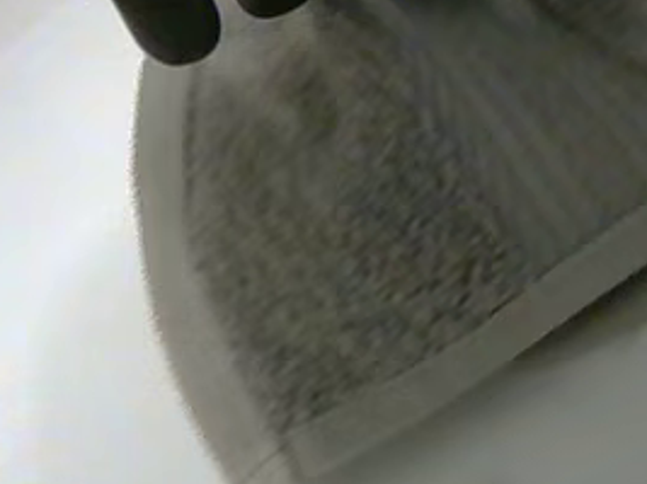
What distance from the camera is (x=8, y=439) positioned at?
0.241m

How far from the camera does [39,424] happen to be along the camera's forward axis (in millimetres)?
238

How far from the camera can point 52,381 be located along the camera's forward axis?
246mm

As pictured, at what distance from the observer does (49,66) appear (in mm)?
420

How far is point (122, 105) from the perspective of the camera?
33.9cm

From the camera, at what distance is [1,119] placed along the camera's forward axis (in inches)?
16.07

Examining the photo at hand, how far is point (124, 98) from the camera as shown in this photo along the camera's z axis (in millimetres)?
341

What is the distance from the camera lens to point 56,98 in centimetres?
38.3
